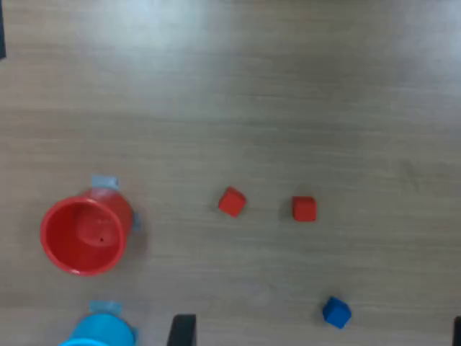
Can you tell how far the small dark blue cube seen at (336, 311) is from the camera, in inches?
~22.4 inches

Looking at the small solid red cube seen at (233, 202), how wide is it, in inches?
~1.1 inches

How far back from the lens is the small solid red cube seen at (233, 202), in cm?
~53.3 centimeters

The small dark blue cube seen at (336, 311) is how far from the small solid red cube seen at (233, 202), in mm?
~198 millimeters

